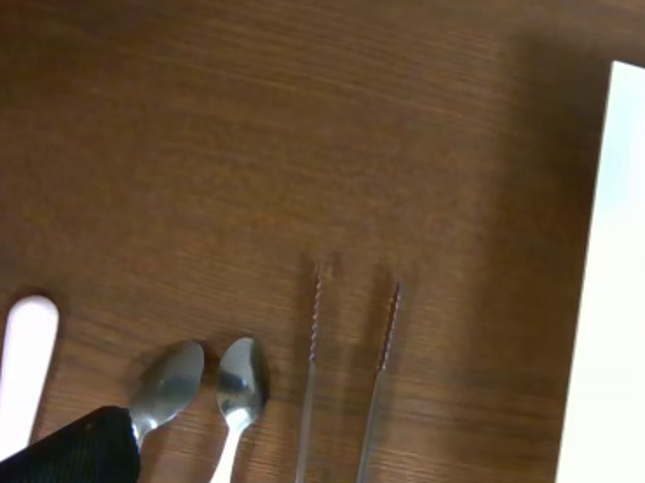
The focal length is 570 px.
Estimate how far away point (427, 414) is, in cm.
28.8
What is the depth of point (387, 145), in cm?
31.5
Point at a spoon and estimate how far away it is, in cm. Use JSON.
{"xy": [241, 374], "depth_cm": 27.7}
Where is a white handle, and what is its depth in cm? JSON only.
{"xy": [32, 318], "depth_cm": 27.1}
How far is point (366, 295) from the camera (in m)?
0.297
